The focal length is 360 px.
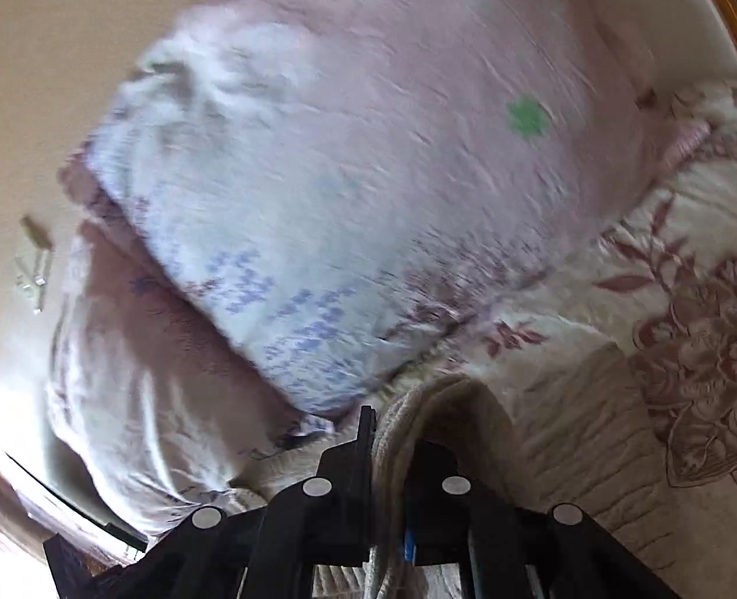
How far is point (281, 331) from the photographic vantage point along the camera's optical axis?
0.879ft

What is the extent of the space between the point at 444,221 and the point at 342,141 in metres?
0.071

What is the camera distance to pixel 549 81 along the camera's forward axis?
14.7 cm

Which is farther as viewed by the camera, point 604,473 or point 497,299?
point 497,299

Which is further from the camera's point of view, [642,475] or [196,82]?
[196,82]

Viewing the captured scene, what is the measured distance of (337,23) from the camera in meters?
0.149

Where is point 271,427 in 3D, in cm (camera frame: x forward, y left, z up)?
(33.3, 9.8, -12.6)

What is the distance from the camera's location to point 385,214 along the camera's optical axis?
0.644 ft

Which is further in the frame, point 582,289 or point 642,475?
point 582,289

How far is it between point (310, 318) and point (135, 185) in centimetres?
20.1

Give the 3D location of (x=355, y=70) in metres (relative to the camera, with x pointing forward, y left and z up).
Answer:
(0.158, 0.008, 0.119)

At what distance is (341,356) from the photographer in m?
0.272

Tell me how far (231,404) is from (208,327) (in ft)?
0.253

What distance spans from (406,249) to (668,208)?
189 mm

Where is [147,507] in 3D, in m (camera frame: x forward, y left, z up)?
(0.389, 0.334, -0.297)

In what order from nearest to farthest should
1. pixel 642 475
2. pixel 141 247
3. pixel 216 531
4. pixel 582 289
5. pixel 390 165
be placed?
pixel 216 531 < pixel 642 475 < pixel 390 165 < pixel 582 289 < pixel 141 247

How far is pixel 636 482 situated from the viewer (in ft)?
0.305

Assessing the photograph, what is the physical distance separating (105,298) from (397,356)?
0.292 metres

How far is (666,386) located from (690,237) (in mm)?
104

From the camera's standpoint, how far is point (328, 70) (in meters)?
0.162

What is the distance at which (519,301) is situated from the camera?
0.237 m

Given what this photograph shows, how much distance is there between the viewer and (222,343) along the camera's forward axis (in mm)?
327

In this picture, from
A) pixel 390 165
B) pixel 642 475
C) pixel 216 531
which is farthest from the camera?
pixel 390 165
